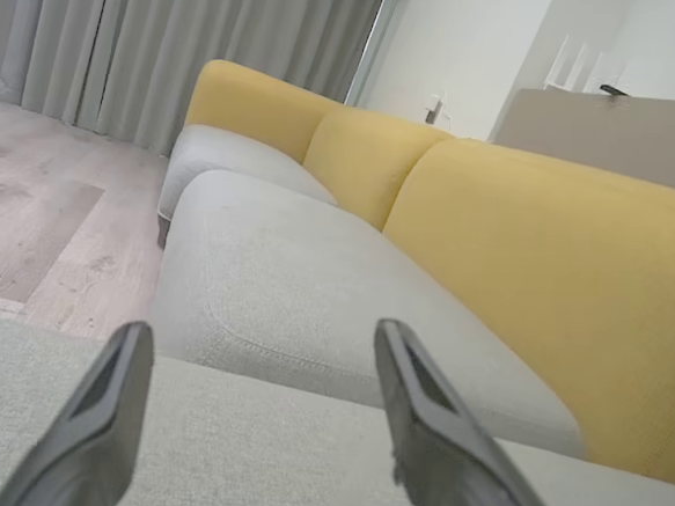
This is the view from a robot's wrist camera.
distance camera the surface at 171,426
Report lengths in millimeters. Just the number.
327
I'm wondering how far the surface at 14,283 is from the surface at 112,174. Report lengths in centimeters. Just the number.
142
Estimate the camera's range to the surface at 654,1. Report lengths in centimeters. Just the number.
188
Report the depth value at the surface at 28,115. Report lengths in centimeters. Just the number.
309
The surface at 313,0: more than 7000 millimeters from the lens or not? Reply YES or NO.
NO
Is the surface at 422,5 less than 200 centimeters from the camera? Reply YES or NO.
NO
